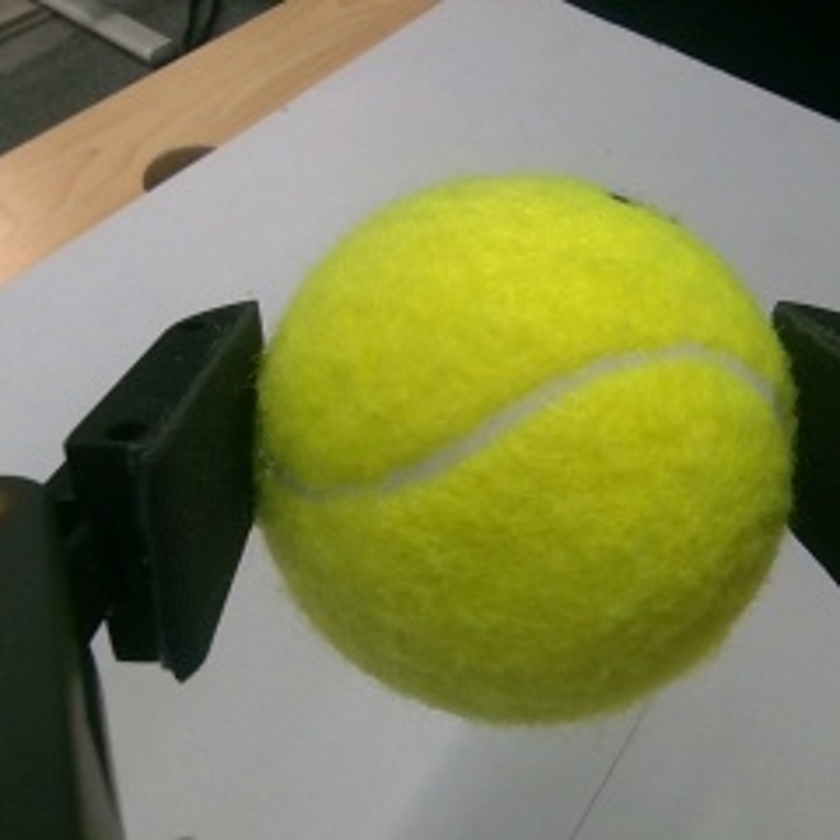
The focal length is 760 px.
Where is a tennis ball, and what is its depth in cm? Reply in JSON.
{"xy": [530, 397], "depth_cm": 6.1}
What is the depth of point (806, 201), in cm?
38.9
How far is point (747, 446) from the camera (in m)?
0.067
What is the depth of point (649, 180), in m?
0.389
